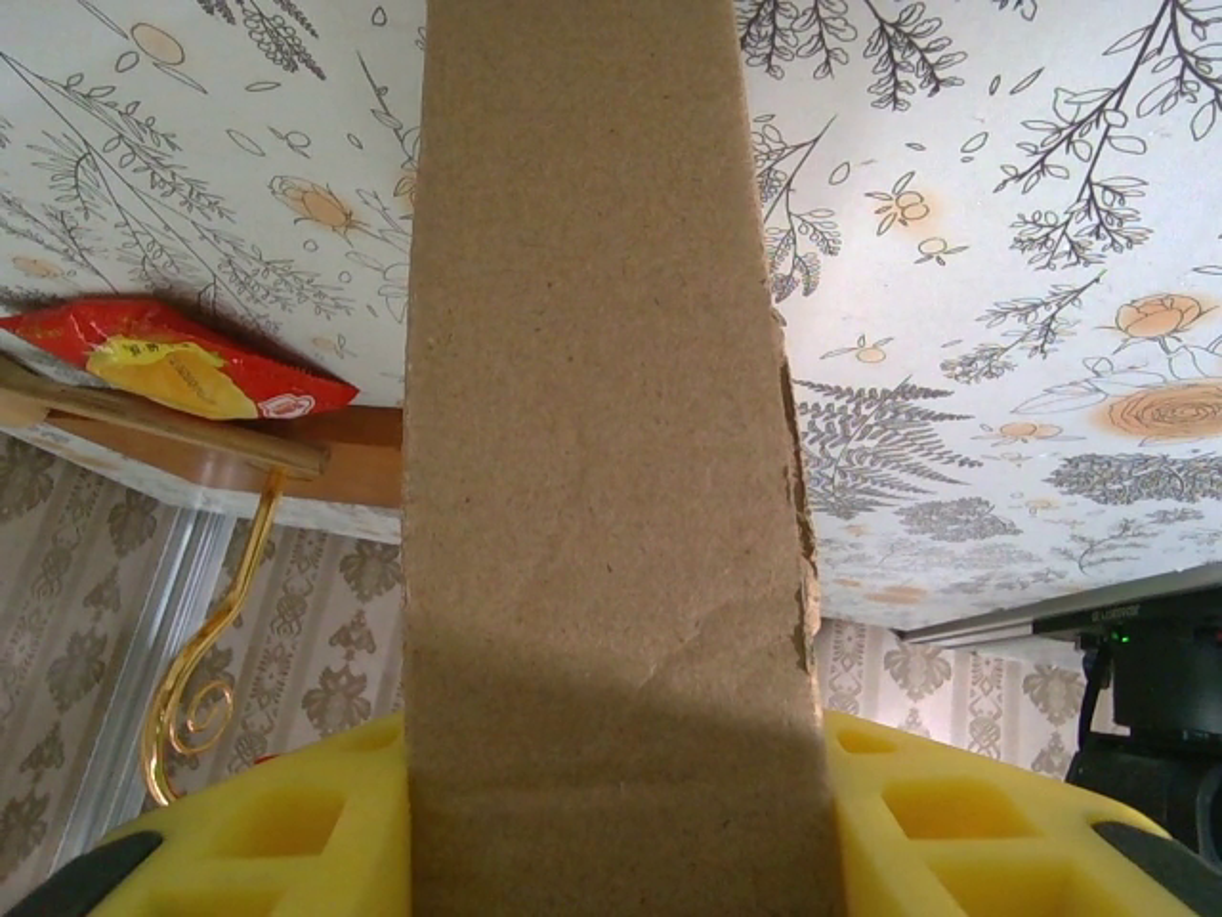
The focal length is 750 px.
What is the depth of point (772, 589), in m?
0.070
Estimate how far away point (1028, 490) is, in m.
0.286
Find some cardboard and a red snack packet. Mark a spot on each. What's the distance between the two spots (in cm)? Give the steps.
Cardboard: at (617, 755), depth ≈ 6.7 cm
Red snack packet: at (138, 344), depth ≈ 27.1 cm
Gap across the image ≈ 18.8 cm
Depth gap = 27.1 - 6.7 = 20.4 cm
Straight-line distance = sqrt(gap across the image^2 + depth gap^2) = sqrt(18.8^2 + 20.4^2) = 27.7 cm
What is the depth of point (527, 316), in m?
0.077
